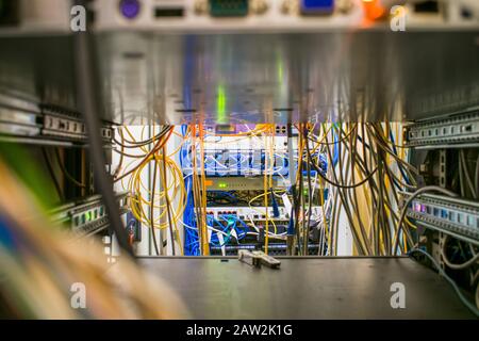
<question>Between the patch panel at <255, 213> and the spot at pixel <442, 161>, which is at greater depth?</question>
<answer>the patch panel at <255, 213></answer>
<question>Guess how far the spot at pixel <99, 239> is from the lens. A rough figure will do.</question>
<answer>86 centimeters</answer>
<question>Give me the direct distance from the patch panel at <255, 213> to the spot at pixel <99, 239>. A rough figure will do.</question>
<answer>90 centimeters</answer>
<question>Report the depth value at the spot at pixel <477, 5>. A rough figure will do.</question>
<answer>44 centimeters</answer>
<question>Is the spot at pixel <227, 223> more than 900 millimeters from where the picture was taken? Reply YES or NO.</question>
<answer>YES</answer>
